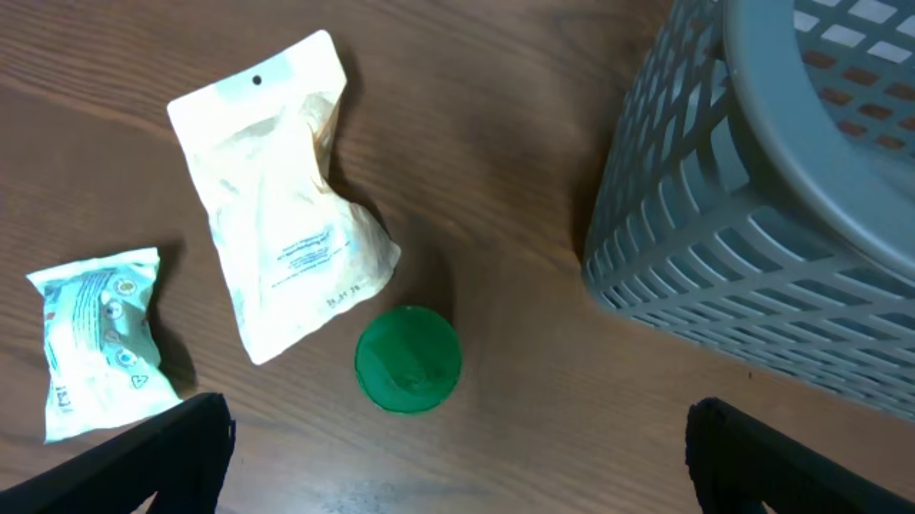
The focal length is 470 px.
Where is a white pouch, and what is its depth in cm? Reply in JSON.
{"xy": [109, 391], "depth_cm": 29.5}
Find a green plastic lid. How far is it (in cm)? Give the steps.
Pixel: (408, 350)
Edges: (355, 360), (461, 360)
Apparent size = 461 − 355 = 106 px
Real size ≈ 6.3 cm
Distance = focal length × real size / apparent size = 470 × 6.3 / 106 = 27.9 cm
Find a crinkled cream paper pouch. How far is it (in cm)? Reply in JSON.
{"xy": [309, 254], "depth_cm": 33.5}
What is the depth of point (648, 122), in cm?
26.6
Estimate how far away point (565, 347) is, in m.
0.377
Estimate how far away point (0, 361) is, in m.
0.327
